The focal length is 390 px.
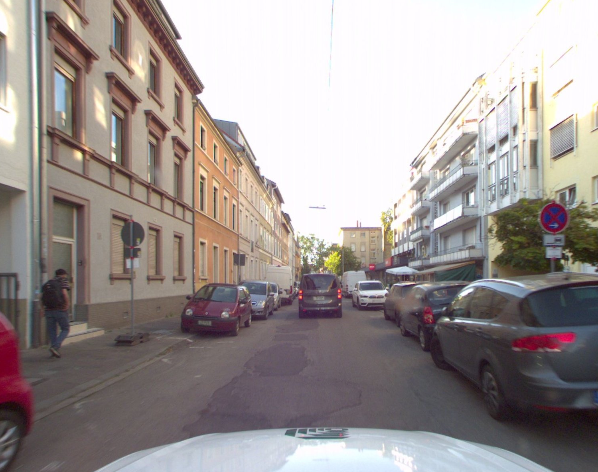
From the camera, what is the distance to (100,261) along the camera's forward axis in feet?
36.2

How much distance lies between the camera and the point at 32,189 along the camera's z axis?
28.2ft

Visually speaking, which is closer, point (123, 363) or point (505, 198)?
point (123, 363)

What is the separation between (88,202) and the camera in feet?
35.0

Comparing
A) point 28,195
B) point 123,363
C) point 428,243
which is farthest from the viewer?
point 428,243

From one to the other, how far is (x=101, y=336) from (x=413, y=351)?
7.95m

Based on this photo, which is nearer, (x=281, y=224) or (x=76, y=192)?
(x=76, y=192)

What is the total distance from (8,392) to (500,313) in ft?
15.4

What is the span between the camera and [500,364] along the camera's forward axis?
12.9 feet

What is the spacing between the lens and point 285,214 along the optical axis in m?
76.6

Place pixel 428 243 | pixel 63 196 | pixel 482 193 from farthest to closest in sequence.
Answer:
pixel 428 243 → pixel 482 193 → pixel 63 196

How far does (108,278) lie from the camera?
1133 centimetres

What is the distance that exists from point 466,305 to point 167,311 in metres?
12.6

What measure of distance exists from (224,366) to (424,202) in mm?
33315

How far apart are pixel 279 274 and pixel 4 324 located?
22277mm

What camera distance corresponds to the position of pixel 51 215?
30.3 feet

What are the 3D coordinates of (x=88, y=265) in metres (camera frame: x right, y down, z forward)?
(-5.56, 0.80, 10.46)

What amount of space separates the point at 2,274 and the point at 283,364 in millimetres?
6314

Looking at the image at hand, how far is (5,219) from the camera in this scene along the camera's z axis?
8473 millimetres

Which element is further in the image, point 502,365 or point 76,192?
point 76,192

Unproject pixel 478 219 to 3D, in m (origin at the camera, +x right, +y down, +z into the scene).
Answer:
(12.10, -1.02, 25.88)

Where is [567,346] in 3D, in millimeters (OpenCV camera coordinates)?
(2538, 1024, 3463)

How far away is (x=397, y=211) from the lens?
79445 mm
